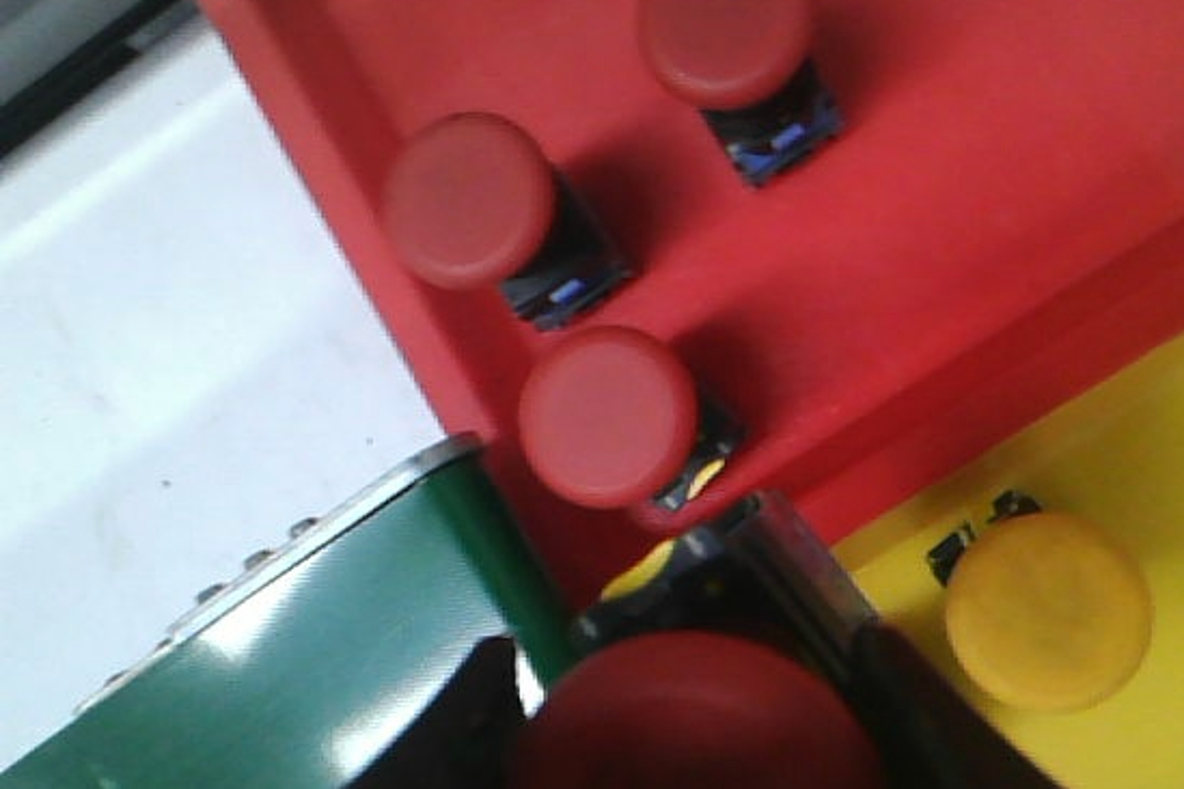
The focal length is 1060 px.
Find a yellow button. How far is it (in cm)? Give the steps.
Position in the image: (1047, 611)
Edges: (978, 684), (1116, 545)
Span in the image = sqrt((1116 - 978)**2 + (684 - 545)**2) = 196 px
Physical span ~ 3.8 cm
Distance = focal length * physical span / span in the image = 1060 * 3.8 / 196 = 20.6 cm
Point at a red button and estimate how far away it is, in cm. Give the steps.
Position in the image: (725, 18)
Edges: (639, 21), (814, 21)
Span in the image = 814 - 639 = 175 px
Physical span ~ 3.7 cm
Distance = focal length * physical span / span in the image = 1060 * 3.7 / 175 = 22.4 cm
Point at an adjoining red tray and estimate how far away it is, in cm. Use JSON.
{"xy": [1105, 132], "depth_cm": 28.0}
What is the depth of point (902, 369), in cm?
28.7
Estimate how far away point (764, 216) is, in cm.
29.7
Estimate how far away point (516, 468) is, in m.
0.27
